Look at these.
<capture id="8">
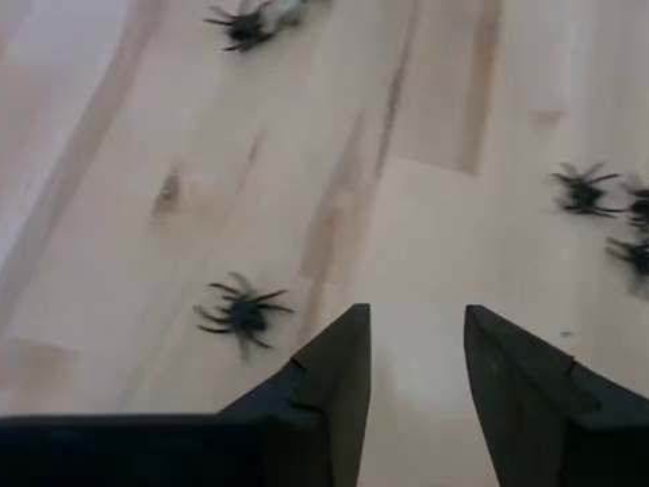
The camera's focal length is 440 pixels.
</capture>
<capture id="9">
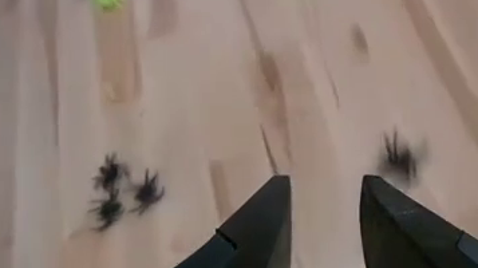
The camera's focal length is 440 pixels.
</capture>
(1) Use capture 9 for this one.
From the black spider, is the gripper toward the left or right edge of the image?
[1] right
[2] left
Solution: 1
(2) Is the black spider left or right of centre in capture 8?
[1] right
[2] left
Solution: 1
